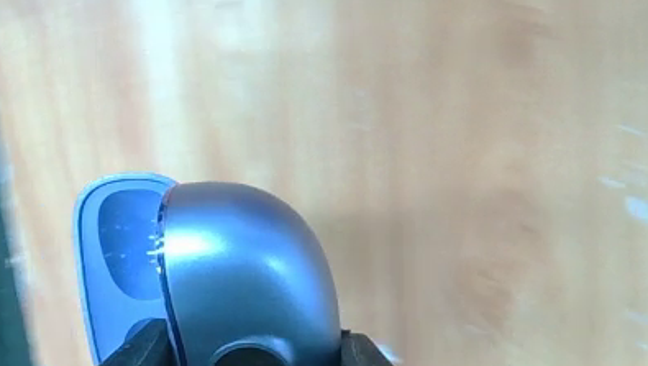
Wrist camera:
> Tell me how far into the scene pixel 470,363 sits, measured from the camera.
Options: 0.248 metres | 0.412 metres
0.248 metres
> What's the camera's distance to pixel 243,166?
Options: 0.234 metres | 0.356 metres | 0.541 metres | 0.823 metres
0.234 metres
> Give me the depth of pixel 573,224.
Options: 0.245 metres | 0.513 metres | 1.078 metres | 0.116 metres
0.245 metres
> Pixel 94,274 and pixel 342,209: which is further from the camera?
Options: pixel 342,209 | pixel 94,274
pixel 342,209
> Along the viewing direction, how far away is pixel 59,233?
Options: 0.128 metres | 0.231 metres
0.231 metres
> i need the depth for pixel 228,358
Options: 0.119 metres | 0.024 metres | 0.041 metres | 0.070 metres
0.119 metres
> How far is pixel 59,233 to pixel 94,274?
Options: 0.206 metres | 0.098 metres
0.098 metres
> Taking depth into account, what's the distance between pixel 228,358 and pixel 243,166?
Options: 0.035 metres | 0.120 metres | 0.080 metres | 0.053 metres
0.120 metres
